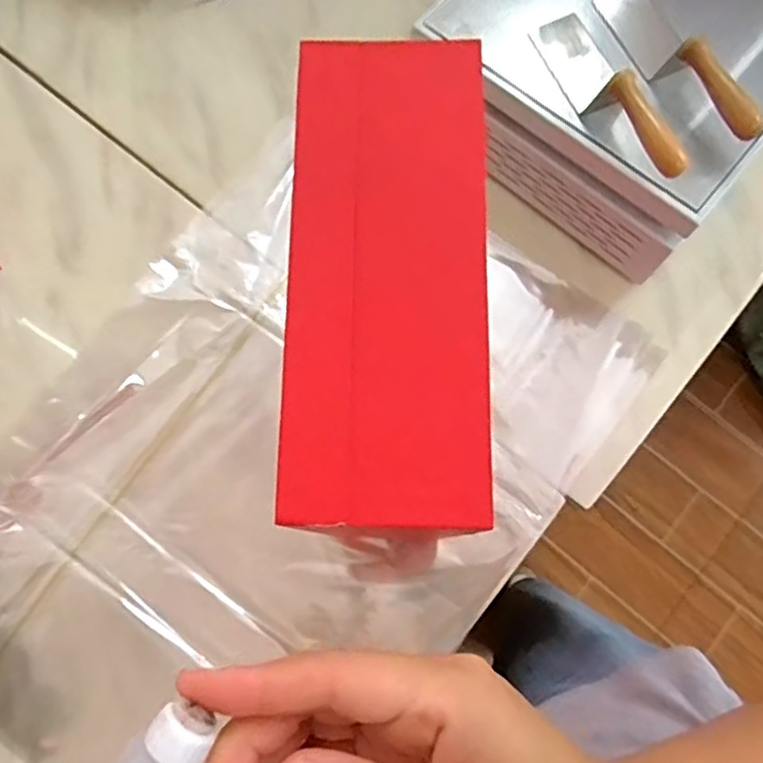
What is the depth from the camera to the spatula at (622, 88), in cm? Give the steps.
Edges: (559, 17), (667, 178)
True span across the line of sight ≈ 16.2 cm
Apparent span = √((667 - 559)² + (178 - 17)²) = 194 px
Focal length ≈ 630 px
Depth = focal length · true span / apparent span = 630 · 16.2 / 194 = 52.6 cm
